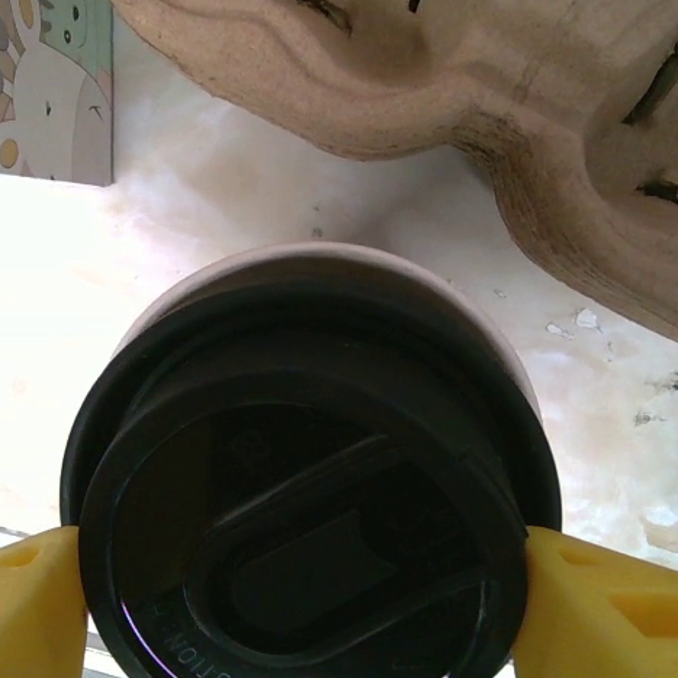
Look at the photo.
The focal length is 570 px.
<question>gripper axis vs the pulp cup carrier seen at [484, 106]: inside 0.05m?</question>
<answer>No.</answer>
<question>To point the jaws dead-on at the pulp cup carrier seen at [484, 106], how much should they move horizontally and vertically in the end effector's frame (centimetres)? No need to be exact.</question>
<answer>Right by 4cm / up by 7cm.</answer>
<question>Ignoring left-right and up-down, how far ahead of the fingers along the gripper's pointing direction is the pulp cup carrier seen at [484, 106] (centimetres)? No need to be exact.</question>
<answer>5cm.</answer>
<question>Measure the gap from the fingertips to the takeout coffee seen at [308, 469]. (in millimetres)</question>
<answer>21mm.</answer>
